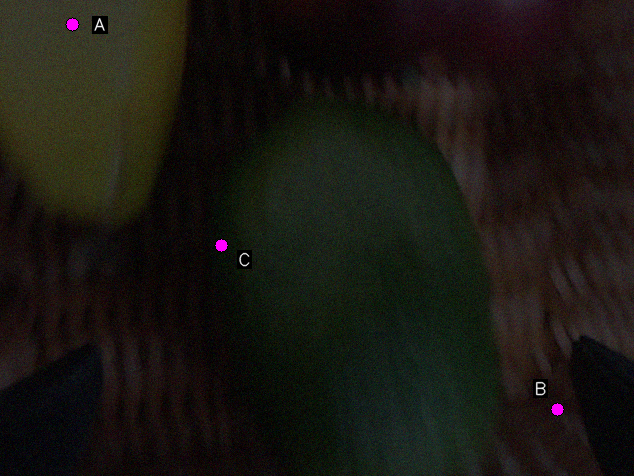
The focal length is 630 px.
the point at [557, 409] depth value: 17 cm
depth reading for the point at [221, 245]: 12 cm
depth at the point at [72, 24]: 10 cm
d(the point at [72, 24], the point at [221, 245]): 4 cm
